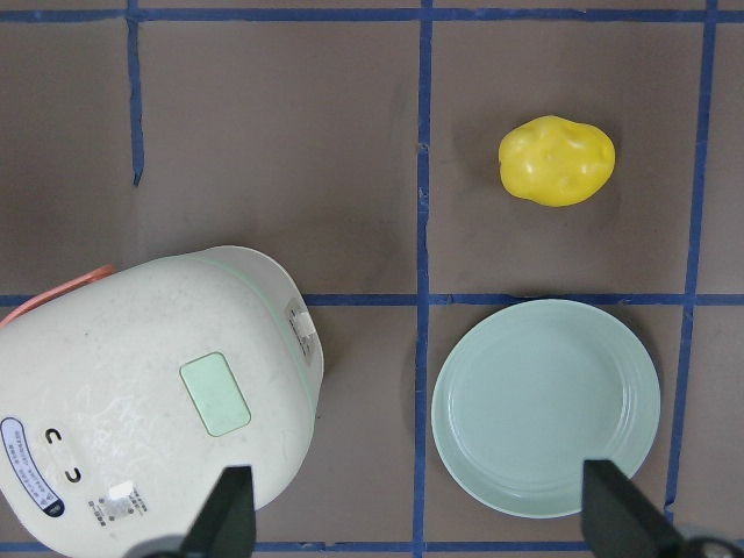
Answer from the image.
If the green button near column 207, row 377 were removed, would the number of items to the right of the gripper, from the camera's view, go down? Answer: No
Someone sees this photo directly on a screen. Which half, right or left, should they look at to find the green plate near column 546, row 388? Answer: Right
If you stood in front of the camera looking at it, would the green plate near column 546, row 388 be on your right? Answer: No
